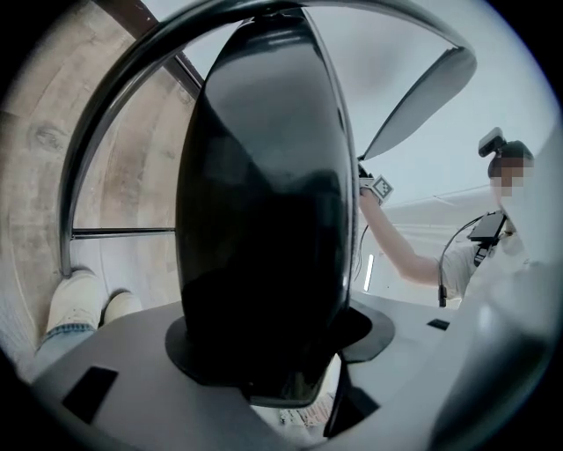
<question>I want to know how far the surface at (398, 228) is from the camera. Tell me briefly.</question>
<answer>It's 2.22 m away.</answer>
